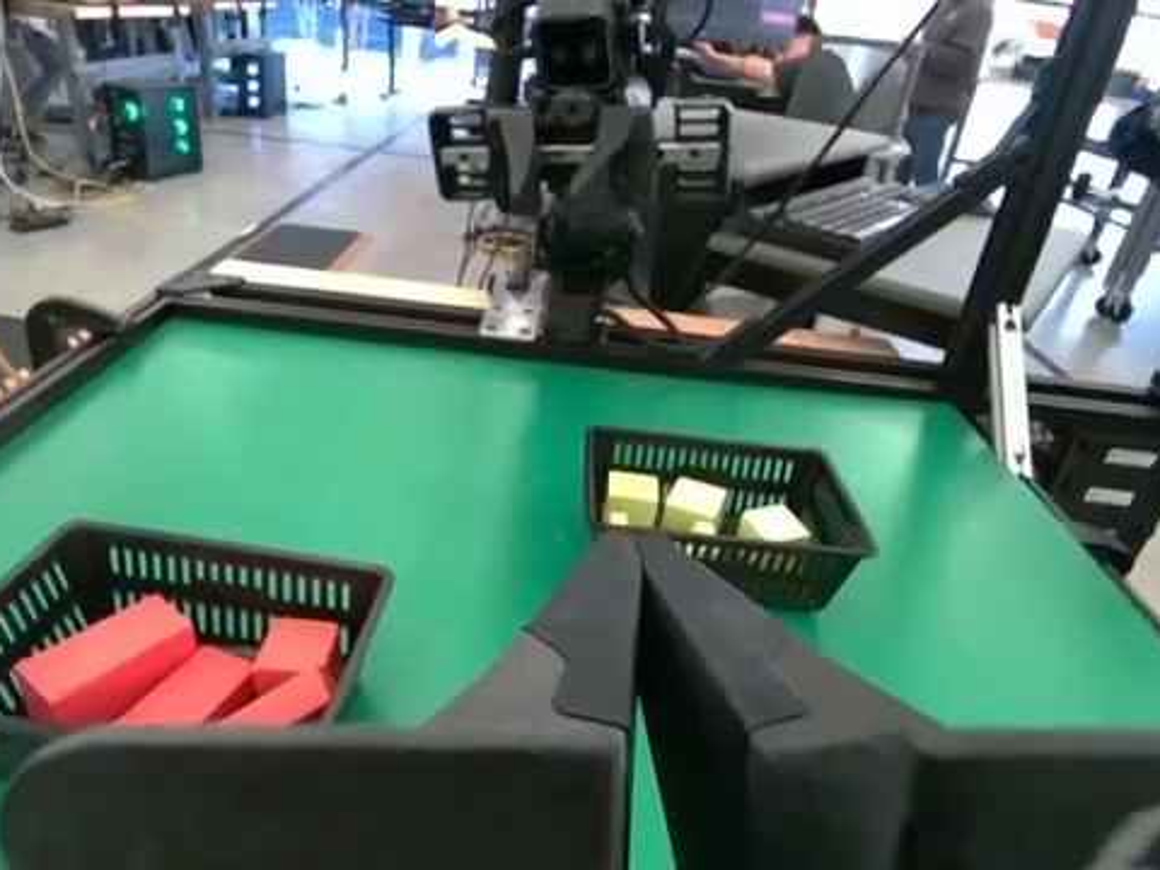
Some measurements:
the red block at (93, 675) span across ... 3.8 centimetres
d(the salmon-orange bar at (300, 644), the red block at (93, 675)) ... 8.2 centimetres
